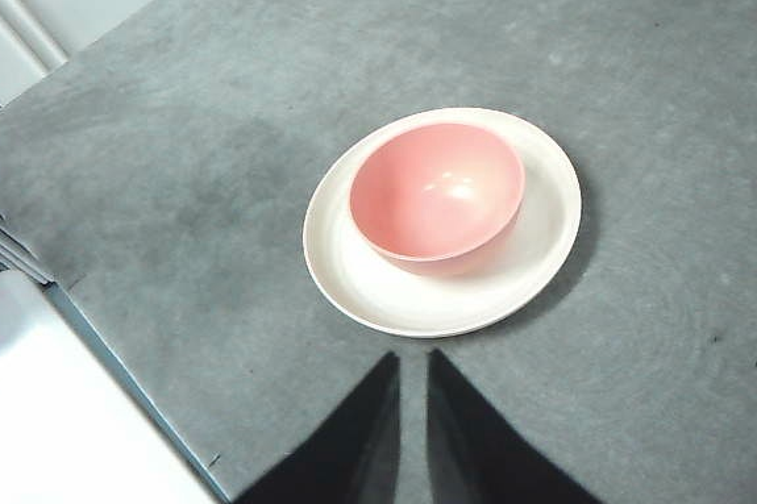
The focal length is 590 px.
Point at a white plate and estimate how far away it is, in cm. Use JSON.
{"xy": [395, 302], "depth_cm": 40.6}
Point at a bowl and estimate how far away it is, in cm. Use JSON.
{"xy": [436, 194], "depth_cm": 44.0}
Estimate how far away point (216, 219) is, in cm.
50.4
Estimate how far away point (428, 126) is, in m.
0.421
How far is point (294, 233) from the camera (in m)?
0.475
